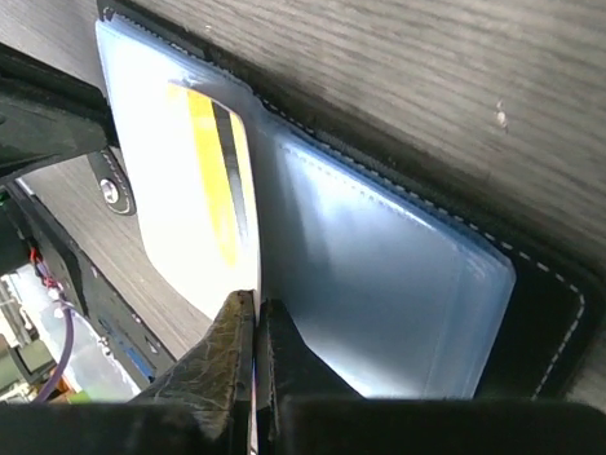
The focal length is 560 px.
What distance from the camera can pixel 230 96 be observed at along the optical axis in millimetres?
128

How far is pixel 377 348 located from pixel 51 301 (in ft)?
1.68

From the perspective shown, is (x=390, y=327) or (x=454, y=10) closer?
(x=454, y=10)

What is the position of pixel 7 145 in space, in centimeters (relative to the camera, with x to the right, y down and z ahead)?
(-10.0, -2.8, 18.2)

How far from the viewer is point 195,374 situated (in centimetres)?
8.8

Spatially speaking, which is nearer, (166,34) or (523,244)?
(523,244)

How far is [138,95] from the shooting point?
0.520 feet

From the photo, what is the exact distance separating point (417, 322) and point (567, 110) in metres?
0.05

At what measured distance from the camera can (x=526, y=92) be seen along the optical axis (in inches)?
3.20

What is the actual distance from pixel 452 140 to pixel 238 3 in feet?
0.19

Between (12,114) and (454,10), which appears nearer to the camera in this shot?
(454,10)

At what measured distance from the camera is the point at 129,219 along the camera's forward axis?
0.25m

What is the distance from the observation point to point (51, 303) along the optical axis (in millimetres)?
555

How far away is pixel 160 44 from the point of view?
0.15 meters

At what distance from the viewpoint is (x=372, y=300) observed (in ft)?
0.39

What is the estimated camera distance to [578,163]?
0.08m

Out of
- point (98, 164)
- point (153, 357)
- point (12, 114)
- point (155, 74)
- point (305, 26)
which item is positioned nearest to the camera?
point (305, 26)

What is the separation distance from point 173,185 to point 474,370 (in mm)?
104

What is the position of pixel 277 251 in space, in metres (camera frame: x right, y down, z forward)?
(-0.007, 0.006, 0.139)

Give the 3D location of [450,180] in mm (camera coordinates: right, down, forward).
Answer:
(25, -8, 99)

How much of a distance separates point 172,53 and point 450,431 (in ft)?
0.43

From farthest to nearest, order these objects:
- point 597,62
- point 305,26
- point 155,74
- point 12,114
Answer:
point 12,114
point 155,74
point 305,26
point 597,62

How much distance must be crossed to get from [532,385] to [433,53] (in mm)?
60
